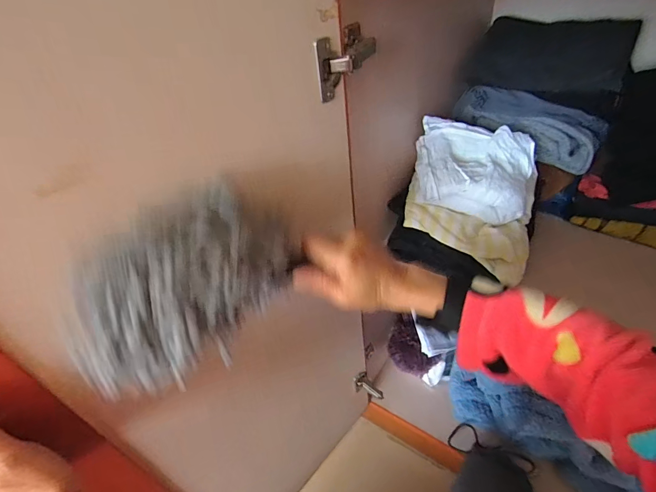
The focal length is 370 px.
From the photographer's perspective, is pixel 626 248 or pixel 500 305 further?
pixel 626 248

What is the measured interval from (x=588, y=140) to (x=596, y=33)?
19.5 centimetres

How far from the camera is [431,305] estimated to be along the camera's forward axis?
37.9cm

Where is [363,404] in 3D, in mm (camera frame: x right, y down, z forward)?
(95, 398, 920)

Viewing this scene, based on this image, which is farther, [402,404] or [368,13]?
[402,404]

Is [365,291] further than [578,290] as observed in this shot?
No

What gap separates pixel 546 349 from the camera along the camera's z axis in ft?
1.083

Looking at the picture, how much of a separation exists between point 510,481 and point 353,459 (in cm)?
48.7

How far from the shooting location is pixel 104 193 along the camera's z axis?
0.303 meters

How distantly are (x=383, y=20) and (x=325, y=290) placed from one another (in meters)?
0.402

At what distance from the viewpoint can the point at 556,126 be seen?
622 millimetres

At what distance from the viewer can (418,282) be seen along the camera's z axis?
1.285 ft

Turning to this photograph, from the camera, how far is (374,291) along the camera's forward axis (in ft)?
1.263

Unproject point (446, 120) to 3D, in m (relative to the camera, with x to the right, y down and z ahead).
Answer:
(0.206, -0.214, 0.618)

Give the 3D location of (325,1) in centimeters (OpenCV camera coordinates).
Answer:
(0.0, -23.0, 35.0)

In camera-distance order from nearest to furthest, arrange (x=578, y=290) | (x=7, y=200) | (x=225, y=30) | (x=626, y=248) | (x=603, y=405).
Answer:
(x=7, y=200) → (x=603, y=405) → (x=225, y=30) → (x=626, y=248) → (x=578, y=290)

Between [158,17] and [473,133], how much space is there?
1.622 feet

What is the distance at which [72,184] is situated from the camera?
287mm

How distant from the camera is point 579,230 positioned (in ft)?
2.243

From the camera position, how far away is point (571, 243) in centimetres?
70.9

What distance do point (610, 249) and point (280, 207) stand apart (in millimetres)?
672

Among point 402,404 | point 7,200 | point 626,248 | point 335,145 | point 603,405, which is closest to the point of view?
point 7,200

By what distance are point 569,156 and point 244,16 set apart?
0.587 metres
